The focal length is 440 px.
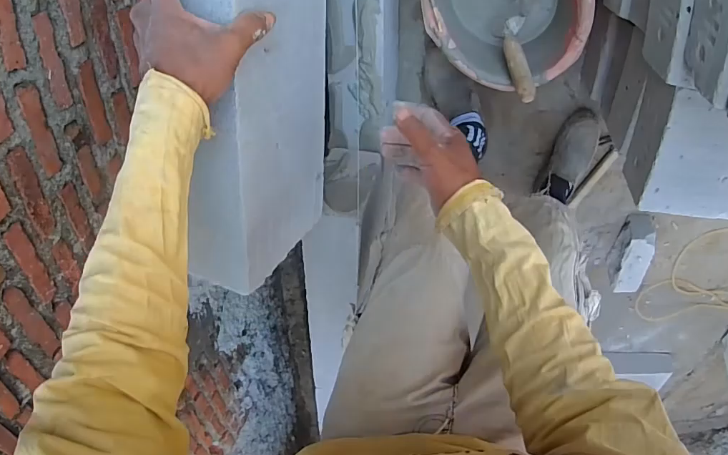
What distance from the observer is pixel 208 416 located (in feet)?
4.364

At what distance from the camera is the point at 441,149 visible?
41.7 centimetres

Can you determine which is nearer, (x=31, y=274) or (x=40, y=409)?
(x=40, y=409)

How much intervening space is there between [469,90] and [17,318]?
934 millimetres

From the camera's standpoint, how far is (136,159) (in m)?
0.284

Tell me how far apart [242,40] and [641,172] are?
1.907ft

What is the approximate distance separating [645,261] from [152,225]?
1144 mm

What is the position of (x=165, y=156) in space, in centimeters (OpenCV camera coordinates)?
(-14.1, -4.8, 28.8)

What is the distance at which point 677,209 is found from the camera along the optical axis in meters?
0.554

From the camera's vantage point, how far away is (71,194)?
0.624 metres

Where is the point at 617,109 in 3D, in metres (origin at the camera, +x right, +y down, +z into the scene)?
(0.436, -0.176, 0.636)

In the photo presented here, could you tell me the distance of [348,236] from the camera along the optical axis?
70.4cm

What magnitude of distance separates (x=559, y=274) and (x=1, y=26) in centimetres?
86.8

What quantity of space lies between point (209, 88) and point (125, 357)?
208mm

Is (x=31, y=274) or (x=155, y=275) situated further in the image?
(x=31, y=274)

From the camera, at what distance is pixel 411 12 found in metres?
0.809

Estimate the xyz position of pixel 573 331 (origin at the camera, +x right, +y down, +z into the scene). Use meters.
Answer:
(0.187, 0.097, 0.353)

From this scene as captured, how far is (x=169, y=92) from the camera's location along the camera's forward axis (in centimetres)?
28.9

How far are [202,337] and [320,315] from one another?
525 mm

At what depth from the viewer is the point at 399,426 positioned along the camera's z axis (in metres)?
0.475
